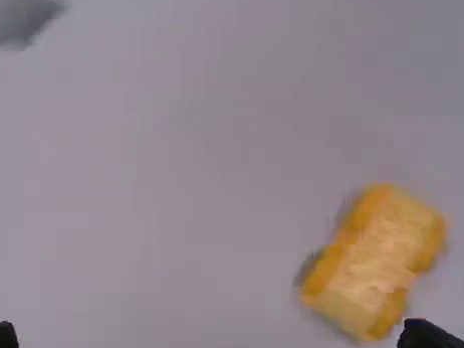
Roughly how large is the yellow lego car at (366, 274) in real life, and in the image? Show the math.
Actual size ≈ 9.2 cm
Edges: (335, 322), (417, 200)
Apparent size = √((417 − 335)² + (322 − 200)²) = 147 px
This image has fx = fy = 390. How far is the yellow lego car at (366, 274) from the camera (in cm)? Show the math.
Distance = focal length × actual size / apparent size = 390 × 9.2 / 147 = 24.4 cm
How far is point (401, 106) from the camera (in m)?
0.291
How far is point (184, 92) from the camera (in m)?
0.328
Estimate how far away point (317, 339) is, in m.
0.251
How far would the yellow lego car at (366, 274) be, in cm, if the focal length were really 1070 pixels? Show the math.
Distance = focal length × actual size / apparent size = 1070 × 9.2 / 147 = 67.0 cm
